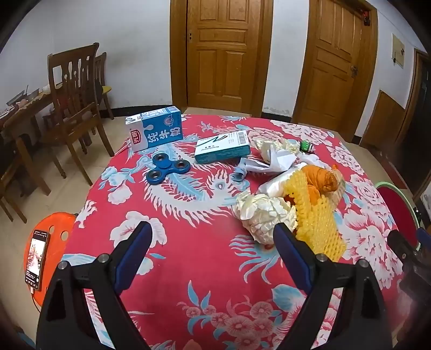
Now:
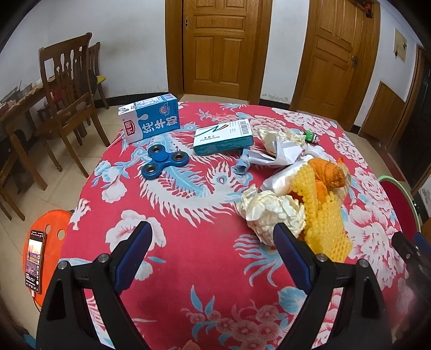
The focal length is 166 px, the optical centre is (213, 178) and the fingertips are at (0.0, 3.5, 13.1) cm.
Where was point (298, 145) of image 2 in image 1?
[293, 154]
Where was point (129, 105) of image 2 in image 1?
[135, 116]
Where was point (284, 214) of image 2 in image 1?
[274, 212]
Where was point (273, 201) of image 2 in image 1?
[265, 202]
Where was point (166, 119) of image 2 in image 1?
[170, 130]
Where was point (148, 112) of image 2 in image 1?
[154, 123]
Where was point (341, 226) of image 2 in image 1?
[334, 227]
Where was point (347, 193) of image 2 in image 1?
[341, 197]
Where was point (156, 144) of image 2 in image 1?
[160, 153]
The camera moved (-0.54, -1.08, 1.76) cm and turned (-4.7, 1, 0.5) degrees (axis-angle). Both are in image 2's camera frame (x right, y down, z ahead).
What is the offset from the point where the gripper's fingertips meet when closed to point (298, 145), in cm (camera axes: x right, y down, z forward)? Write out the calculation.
Same point in image 1: (293, 154)
Lens distortion: too large to triangulate
Estimated depth: about 22.3 cm
Right of the camera: about 12.8 cm
Down from the camera: about -4.9 cm
Offset = (right, down, depth) - fingertips = (12.8, -4.9, 22.3) - (0.0, 3.5, 13.1) = (12.8, -8.4, 9.2) cm
Is that point where the fingertips would close? no
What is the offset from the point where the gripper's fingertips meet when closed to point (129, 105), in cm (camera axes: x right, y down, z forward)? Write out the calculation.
Same point in image 1: (135, 116)
Lens distortion: too large to triangulate
Estimated depth: about 25.3 cm
Right of the camera: about -15.4 cm
Down from the camera: about -13.3 cm
Offset = (right, down, depth) - fingertips = (-15.4, -13.3, 25.3) - (0.0, 3.5, 13.1) = (-15.4, -16.8, 12.2) cm
Is that point where the fingertips would close? no
